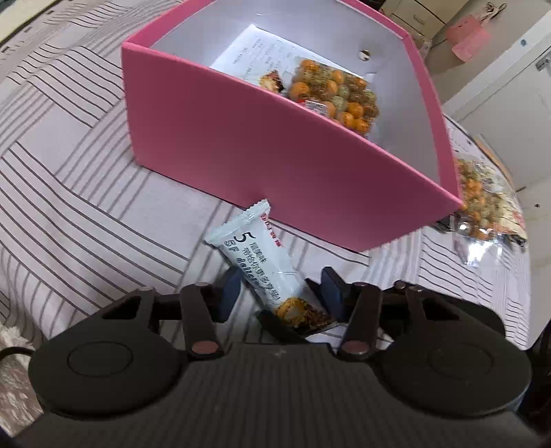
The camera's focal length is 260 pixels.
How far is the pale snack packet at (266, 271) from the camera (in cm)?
15.1
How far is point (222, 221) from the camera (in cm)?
17.6
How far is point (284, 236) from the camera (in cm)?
18.8
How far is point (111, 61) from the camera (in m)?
0.18
